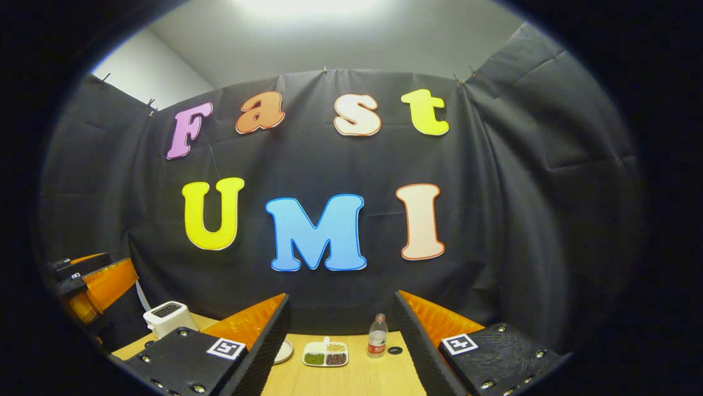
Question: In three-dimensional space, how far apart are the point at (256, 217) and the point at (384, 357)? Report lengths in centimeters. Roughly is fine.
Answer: around 73 centimeters

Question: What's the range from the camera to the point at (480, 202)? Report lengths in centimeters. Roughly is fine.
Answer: around 65 centimeters

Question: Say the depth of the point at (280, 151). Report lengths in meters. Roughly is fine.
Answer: around 0.66 meters

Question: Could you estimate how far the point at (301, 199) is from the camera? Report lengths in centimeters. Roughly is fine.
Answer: around 65 centimeters

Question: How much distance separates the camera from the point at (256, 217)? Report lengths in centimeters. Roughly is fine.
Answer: around 65 centimeters

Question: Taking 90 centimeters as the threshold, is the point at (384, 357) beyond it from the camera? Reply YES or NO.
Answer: NO

